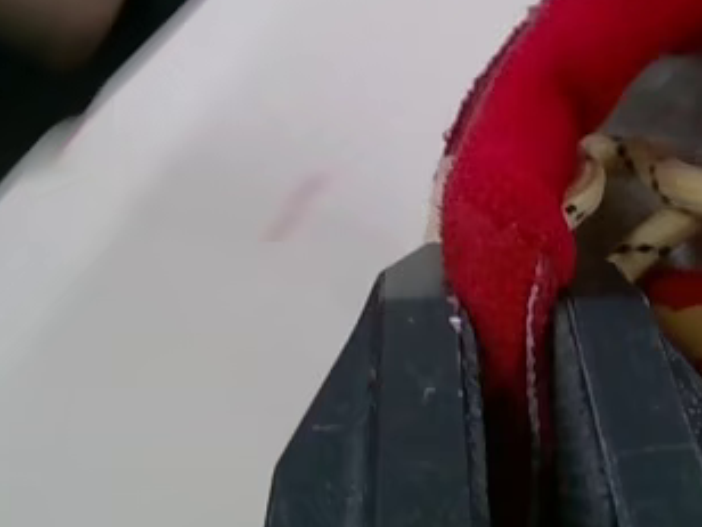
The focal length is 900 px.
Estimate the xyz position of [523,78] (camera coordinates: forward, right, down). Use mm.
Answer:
(84, 16, -18)

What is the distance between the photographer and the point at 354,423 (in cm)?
6.5

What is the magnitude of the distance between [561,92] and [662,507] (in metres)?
0.042

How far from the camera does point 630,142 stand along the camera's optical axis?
10.1cm

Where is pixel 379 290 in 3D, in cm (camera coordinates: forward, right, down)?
(7.7, 0.3, 0.2)

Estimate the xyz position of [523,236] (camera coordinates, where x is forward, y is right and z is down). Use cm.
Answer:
(7.3, 1.4, -0.2)

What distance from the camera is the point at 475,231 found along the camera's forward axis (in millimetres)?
74

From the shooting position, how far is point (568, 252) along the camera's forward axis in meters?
0.076

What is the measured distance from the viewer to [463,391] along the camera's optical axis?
0.217 feet

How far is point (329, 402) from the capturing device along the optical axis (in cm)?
6.7

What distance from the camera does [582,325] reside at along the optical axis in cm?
7.2

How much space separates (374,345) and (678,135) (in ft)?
0.175

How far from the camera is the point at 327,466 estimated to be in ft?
0.207

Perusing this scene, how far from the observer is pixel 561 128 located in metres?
0.084

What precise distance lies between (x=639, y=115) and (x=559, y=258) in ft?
0.118
